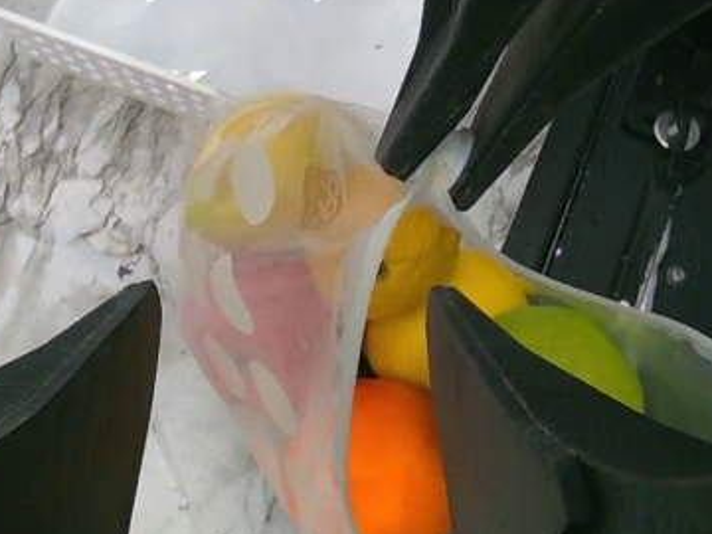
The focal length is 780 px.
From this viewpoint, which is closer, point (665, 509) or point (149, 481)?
point (665, 509)

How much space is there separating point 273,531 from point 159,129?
0.26 meters

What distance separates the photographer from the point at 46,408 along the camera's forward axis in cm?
8.9

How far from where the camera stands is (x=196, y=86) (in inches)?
16.58

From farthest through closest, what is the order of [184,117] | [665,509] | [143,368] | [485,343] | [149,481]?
[184,117] > [149,481] > [143,368] > [485,343] > [665,509]

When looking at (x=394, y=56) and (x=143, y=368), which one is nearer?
(x=143, y=368)

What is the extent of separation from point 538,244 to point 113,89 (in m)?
0.29

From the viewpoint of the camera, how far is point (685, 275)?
0.50 metres

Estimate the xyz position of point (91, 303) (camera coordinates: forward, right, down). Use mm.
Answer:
(472, -162, 22)

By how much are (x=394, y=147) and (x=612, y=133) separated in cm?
39.8

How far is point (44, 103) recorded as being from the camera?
19.53 inches

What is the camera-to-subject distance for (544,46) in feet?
0.45

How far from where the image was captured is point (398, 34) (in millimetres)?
522

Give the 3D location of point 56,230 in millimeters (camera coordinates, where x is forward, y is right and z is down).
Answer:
(480, -189, -23)

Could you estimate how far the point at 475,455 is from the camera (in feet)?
0.35

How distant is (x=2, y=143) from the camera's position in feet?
1.60

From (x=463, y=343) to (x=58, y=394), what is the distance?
5.6 cm

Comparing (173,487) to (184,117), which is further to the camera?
(184,117)

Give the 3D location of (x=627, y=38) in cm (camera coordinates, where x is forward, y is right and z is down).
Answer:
(13.0, 4.6, -3.9)

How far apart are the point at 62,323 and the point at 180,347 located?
0.243 ft

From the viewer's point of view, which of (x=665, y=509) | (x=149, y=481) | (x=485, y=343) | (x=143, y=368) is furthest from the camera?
(x=149, y=481)

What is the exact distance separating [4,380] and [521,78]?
0.10 metres

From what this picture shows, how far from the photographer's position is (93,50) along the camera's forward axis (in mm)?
418
